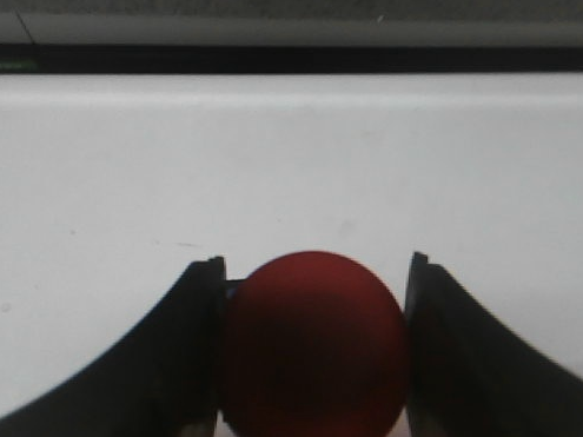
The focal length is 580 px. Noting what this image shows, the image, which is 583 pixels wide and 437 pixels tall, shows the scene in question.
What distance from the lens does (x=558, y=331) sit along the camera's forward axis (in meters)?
0.289

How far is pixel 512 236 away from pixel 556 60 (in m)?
0.104

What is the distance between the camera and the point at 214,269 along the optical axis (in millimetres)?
111

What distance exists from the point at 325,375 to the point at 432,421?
19 millimetres

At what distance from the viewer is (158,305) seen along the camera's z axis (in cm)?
9.6

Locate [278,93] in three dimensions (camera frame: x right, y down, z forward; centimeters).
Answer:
(-0.7, -6.6, 30.3)

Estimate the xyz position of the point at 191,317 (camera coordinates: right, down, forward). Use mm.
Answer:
(-15, 15, 91)

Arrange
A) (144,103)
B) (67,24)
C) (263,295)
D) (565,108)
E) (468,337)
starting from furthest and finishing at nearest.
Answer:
(565,108) > (144,103) > (67,24) > (263,295) > (468,337)

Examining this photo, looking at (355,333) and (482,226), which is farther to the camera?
(482,226)

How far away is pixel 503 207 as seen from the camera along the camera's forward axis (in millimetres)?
301

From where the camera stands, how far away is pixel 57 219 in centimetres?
27.6

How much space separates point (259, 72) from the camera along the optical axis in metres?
0.307

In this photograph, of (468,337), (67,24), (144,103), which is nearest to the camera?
(468,337)

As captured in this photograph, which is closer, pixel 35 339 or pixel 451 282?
pixel 451 282

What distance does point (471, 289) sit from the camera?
0.950 feet

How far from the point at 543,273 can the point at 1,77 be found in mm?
288

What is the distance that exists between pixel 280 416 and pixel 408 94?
244 mm

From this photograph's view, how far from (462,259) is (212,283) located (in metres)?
0.214

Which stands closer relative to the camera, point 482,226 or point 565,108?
point 482,226

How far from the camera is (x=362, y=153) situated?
0.985 feet

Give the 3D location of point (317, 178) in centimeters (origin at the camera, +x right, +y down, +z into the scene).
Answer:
(1.3, -2.0, 29.5)

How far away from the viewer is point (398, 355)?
10.3 centimetres

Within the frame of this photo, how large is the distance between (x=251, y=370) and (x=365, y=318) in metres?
0.021
